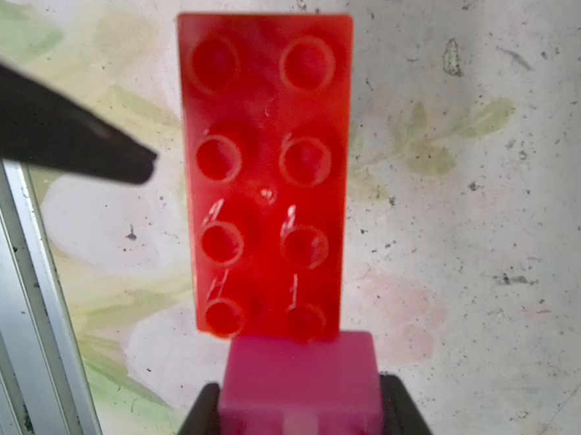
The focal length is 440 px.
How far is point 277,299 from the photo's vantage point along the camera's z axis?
94 millimetres

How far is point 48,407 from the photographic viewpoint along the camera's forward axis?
0.279 m

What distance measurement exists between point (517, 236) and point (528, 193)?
0.021 m

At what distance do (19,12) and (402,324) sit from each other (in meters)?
0.230

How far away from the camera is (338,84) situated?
0.075m

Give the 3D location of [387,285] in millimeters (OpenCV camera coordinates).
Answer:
(49, 31, 230)

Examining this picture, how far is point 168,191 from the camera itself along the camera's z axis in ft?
0.709

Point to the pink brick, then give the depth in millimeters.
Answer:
(297, 361), 95 millimeters

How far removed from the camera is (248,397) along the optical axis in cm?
8.9

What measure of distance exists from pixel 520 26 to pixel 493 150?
0.168ft

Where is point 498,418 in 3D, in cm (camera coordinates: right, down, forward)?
(11.6, 10.2, 26.2)

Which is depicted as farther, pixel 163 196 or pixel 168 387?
pixel 168 387

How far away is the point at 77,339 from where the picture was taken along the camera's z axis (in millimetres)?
257

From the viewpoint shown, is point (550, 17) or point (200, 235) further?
point (550, 17)

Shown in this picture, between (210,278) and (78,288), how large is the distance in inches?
7.05

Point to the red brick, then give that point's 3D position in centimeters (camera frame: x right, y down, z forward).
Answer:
(266, 171), at (-0.5, -0.9, 8.3)

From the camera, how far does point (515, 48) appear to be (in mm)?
179

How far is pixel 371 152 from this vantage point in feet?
0.662

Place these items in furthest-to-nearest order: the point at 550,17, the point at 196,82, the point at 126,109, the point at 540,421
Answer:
the point at 540,421, the point at 126,109, the point at 550,17, the point at 196,82
